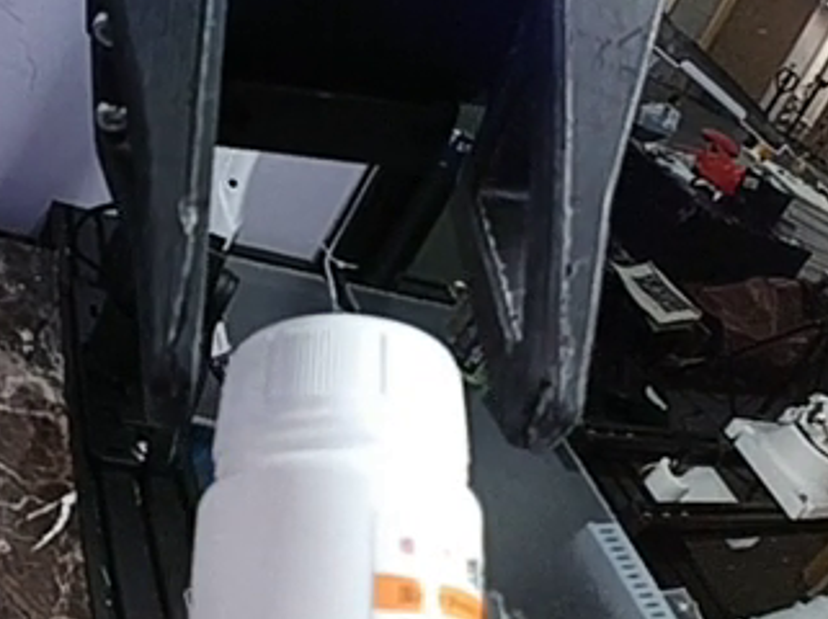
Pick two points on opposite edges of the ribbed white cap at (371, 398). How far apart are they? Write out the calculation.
Actual span ~ 2.8 cm
Edge pixels: (224, 395), (463, 400)
Apparent span = sqrt((463 - 224)**2 + (400 - 395)**2) = 239 px
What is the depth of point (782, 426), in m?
0.918
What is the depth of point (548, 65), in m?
0.132
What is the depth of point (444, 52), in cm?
16.5
